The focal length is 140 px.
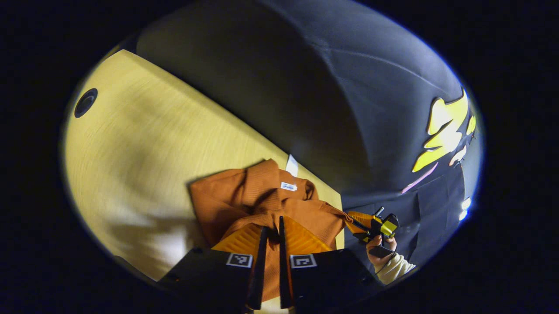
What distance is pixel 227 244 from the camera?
7.7cm

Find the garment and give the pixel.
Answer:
[262,198]

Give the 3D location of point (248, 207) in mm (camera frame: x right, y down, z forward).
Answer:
(-41, 74, 175)

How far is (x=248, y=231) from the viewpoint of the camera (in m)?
0.099

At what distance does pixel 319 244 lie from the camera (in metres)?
0.080

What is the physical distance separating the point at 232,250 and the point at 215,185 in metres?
0.105

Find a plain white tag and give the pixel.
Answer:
[291,165]

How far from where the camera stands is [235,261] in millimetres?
54

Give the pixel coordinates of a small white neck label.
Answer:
[288,187]

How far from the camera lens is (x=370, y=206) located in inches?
27.21

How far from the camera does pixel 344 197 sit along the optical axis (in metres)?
0.607

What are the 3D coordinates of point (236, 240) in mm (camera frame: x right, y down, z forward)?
(-31, 69, 83)

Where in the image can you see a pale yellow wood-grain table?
(143, 148)

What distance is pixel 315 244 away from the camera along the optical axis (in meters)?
0.081

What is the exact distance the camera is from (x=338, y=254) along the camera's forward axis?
0.060m
